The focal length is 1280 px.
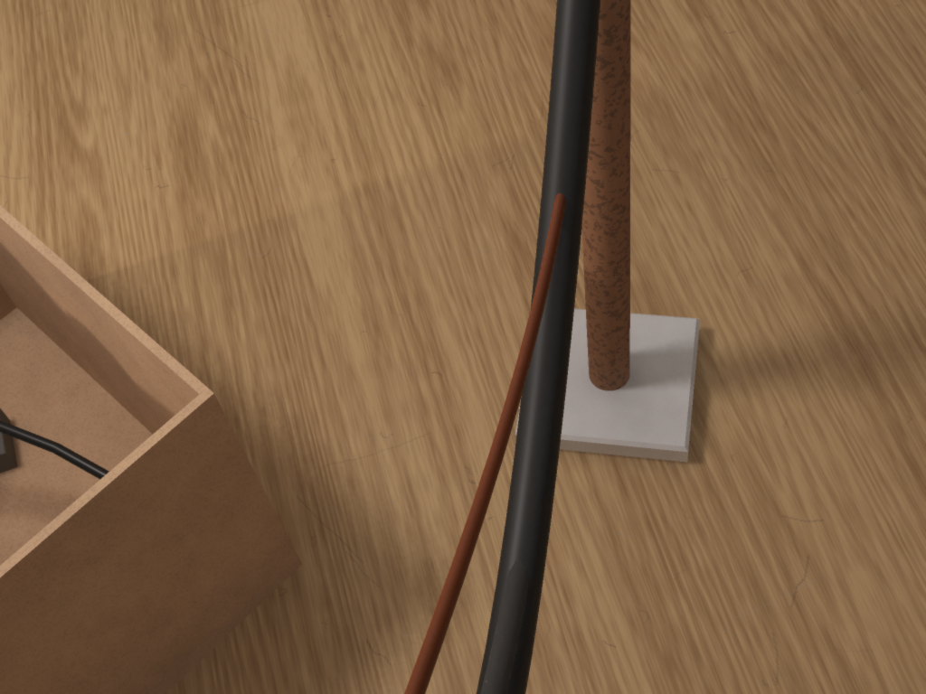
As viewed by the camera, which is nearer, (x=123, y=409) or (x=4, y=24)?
(x=123, y=409)

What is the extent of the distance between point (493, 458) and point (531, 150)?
0.513 metres

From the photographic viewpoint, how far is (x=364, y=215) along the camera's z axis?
30.92 inches

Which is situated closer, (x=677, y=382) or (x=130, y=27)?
(x=677, y=382)

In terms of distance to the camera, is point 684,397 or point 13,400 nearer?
point 684,397

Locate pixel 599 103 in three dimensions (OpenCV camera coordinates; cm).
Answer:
(5.3, -9.6, 50.1)

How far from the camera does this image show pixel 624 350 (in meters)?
0.653

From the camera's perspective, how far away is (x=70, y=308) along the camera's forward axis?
2.022 feet

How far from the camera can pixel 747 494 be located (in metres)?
0.655

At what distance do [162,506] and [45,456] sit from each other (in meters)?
0.203

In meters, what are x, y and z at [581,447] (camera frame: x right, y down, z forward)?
(0.063, 0.053, 0.673)

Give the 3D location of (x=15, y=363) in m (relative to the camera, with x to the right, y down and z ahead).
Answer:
(-0.262, 0.010, 0.748)

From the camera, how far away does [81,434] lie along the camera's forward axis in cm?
71.6

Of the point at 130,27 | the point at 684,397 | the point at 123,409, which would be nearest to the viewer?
the point at 684,397

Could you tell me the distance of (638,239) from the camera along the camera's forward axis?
75.3cm

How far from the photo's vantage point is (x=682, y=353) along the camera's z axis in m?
0.688

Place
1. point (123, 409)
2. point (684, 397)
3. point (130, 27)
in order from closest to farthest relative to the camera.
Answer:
1. point (684, 397)
2. point (123, 409)
3. point (130, 27)

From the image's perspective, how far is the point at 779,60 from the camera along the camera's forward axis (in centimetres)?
81.9

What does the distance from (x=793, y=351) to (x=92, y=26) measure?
0.543 m

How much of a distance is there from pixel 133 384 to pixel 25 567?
159mm

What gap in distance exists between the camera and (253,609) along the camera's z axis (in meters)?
0.649

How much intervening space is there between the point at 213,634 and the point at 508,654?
31.4 centimetres

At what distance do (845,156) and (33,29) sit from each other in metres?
0.568
